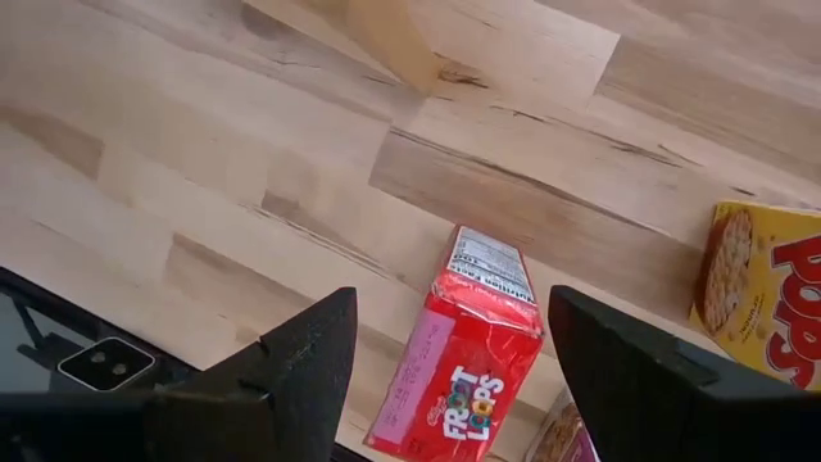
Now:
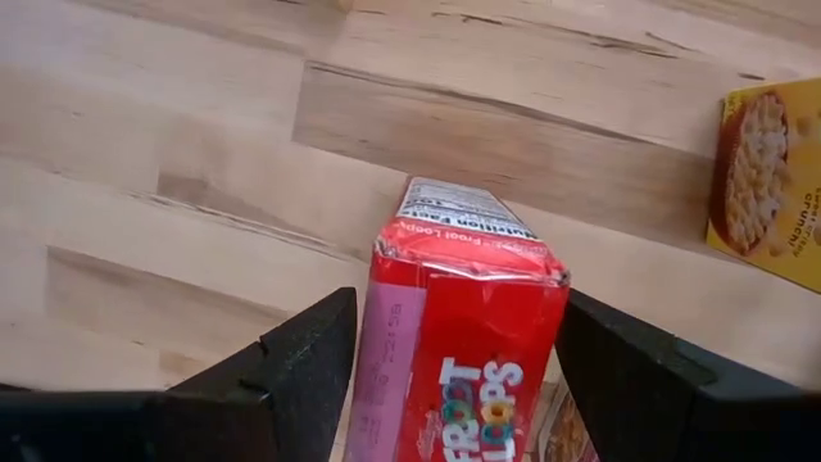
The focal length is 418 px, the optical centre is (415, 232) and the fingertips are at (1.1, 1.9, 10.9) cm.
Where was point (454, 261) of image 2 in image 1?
[476, 307]
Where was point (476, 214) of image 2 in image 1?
[499, 276]
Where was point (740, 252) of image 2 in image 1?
[710, 332]
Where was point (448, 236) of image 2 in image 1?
[476, 290]
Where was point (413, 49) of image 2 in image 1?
[472, 130]
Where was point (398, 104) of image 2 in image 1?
[453, 169]
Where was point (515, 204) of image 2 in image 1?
[534, 261]
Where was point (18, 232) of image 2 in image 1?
[155, 218]
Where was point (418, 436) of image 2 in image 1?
[429, 411]
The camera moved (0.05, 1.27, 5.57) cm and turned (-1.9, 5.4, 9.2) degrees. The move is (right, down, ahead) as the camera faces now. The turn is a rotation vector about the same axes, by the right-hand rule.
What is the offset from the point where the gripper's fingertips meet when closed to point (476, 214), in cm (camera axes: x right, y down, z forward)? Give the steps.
In image 1: (499, 276)
Lens distortion: small
Without the rotation = (499, 276) rotated by (1.9, -5.4, -9.2) degrees = (463, 251)
Shift in y = 251 - 214 = 37 px
Pixels from centre = 251 - 232 = 19 px
Depth = (focal length * move down - pixels from centre * move ahead) / shift = (418 * 1.27 - 19 * 5.57) / 37 = (530.86 - 105.83) / 37 = 425.03 / 37 = 11.5 cm
Right of the camera = (x - centre x) * depth / focal length = (476 - 415) * 11.5 / 418 = 1.7 cm
Down from the camera = (y - centre y) * depth / focal length = (214 - 232) * 11.5 / 418 = -0.5 cm
Offset = (right, down, depth) - fingertips = (1.7, -0.5, 11.5) - (1.1, 1.9, 10.9) = (0.6, -2.4, 0.6) cm
Between the fingers? no
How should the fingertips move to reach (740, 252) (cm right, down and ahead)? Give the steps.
In image 1: (710, 332)
Lens distortion: small
Without the rotation = (710, 332) rotated by (1.9, -5.4, -9.2) degrees = (663, 270)
Shift in x = 663 - 740 = -77 px
Pixels from centre = 663 - 415 = 248 px
Depth = (focal length * move right - pixels from centre * move ahead) / shift = (418 * 0.05 - 248 * 5.57) / (-77) = (20.9 - 1381.36) / (-77) = -1360.46 / (-77) = 17.7 cm
Right of the camera = (x - centre x) * depth / focal length = (740 - 415) * 17.7 / 418 = 13.8 cm
Down from the camera = (y - centre y) * depth / focal length = (252 - 232) * 17.7 / 418 = 0.8 cm
Offset = (right, down, depth) - fingertips = (13.8, 0.8, 17.7) - (1.1, 1.9, 10.9) = (12.7, -1.1, 6.8) cm
Between the fingers? no
